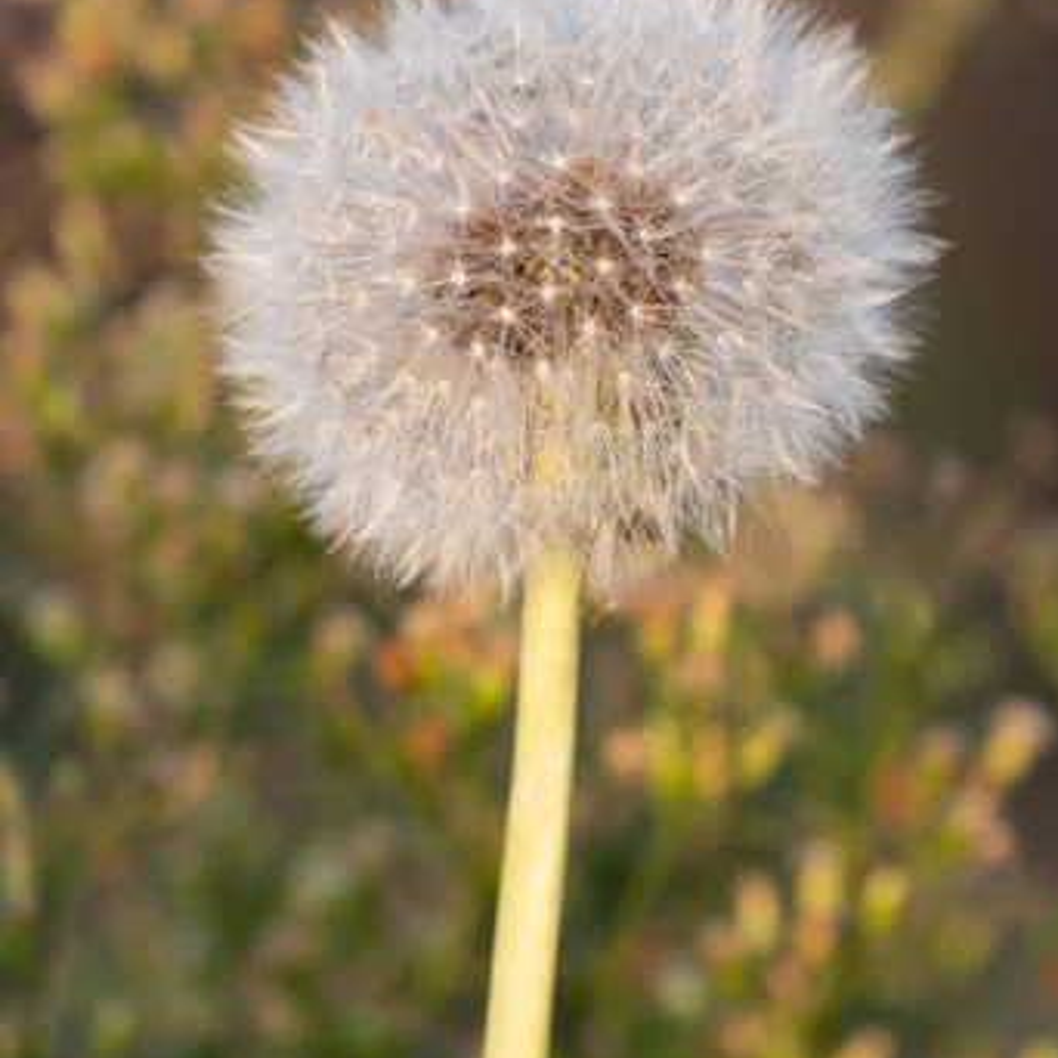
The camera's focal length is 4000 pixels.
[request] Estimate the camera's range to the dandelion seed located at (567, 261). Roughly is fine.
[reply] 25 cm
